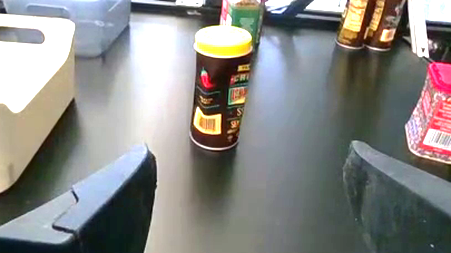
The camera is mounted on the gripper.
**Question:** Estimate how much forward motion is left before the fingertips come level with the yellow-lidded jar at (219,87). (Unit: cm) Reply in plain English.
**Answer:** 21.4 centimeters more.

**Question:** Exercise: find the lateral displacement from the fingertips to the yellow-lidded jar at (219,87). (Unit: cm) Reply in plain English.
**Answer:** 0.8 centimeters left or so.

